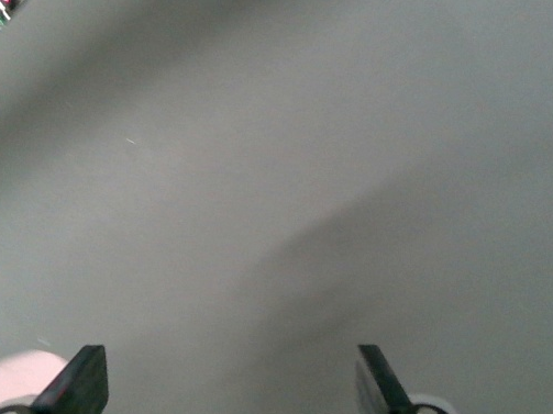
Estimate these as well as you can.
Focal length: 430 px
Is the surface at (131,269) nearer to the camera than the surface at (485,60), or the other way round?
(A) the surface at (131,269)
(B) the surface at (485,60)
(B)
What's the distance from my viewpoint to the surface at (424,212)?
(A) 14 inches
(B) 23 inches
(B)
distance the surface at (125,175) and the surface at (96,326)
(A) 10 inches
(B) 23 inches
(A)
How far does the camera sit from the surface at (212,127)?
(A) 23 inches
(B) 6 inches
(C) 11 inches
(A)
